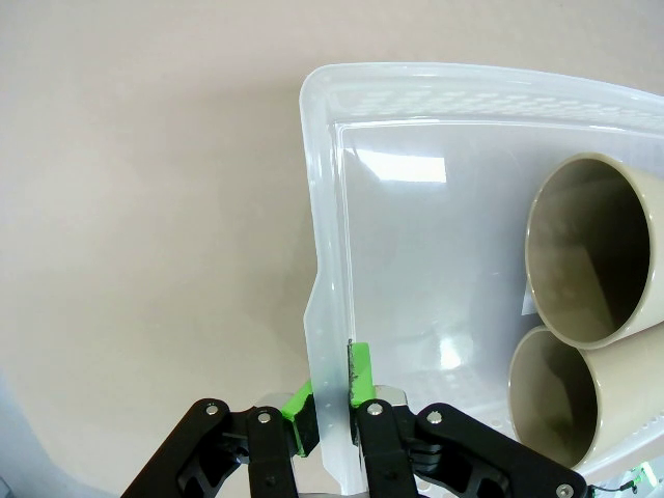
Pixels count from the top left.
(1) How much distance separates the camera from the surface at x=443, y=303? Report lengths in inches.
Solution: The depth is 8.1 in.
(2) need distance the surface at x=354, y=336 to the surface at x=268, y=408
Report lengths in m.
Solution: They're about 0.110 m apart.
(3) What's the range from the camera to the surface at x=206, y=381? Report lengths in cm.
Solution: Approximately 25.2 cm.
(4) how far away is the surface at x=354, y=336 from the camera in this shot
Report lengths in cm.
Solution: Around 21.2 cm.
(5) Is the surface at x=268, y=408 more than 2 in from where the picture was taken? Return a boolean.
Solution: True
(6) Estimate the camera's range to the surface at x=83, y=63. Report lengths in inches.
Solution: About 7.0 in from the camera.
